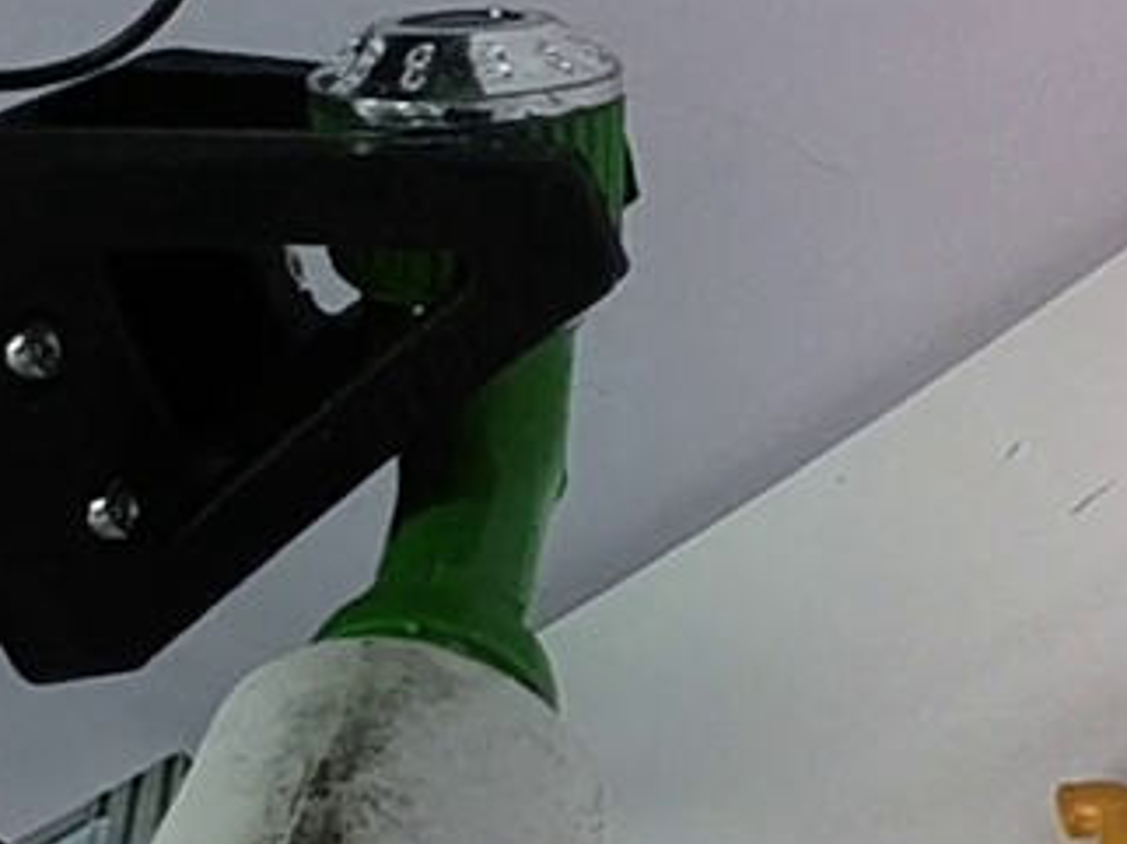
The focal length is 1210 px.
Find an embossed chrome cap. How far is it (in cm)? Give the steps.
Position in the image: (449, 64)
Edge pixels: (323, 66), (617, 66)
Apparent span = 617 - 323 = 294 px
Actual span ≈ 3.5 cm
Depth = focal length · actual span / apparent span = 1210 · 3.5 / 294 = 14.4 cm
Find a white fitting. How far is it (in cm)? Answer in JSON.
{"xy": [379, 842], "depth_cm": 8.1}
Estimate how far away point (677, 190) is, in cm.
59.9
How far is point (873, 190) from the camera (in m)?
0.604
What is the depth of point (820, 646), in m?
0.524
